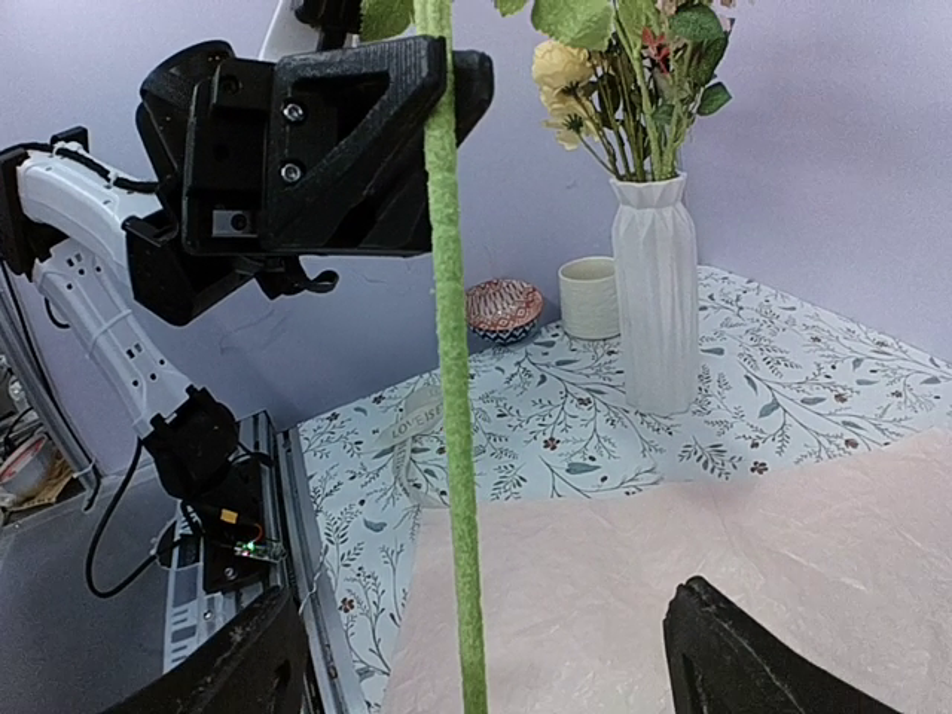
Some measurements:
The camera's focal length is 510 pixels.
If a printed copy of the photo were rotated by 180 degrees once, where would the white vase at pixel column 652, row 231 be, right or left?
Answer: left
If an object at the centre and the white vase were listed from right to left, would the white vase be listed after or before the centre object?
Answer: before
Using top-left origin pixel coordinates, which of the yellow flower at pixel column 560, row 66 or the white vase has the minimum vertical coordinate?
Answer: the yellow flower
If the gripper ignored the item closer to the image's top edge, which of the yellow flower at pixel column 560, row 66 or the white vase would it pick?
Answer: the white vase
